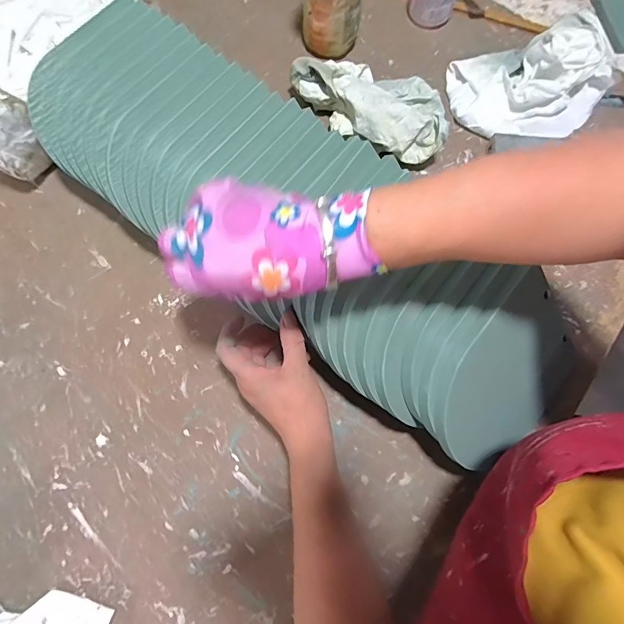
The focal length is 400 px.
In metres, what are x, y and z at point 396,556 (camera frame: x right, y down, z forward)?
(0.079, 0.230, 0.375)

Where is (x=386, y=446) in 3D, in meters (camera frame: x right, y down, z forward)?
(0.074, 0.135, 0.398)

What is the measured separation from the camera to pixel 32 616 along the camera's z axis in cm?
35.0

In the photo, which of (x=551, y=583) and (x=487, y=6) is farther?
(x=487, y=6)

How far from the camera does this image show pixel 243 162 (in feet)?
1.171

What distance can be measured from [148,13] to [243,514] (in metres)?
0.498

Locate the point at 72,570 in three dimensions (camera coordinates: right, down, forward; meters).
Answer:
(-0.219, 0.236, 0.363)

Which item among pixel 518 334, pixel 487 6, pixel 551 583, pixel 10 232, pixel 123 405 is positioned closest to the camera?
pixel 551 583

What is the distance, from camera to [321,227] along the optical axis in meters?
0.250

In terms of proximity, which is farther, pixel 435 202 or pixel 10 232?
pixel 10 232

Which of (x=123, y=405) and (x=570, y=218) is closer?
(x=570, y=218)

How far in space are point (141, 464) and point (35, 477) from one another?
10.0 cm

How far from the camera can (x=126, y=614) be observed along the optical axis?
1.167 ft

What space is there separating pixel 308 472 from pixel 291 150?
0.934 ft

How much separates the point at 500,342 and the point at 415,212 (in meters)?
0.168

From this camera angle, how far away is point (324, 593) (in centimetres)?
29.5

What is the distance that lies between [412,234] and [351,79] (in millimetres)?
342

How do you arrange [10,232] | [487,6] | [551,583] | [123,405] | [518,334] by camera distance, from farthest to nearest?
[487,6] → [10,232] → [123,405] → [518,334] → [551,583]

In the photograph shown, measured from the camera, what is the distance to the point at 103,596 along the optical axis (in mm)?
358

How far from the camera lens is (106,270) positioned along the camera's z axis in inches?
17.31

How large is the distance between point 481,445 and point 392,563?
0.456ft

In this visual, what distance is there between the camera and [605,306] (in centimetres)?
44.3

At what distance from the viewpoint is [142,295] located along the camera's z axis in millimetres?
433
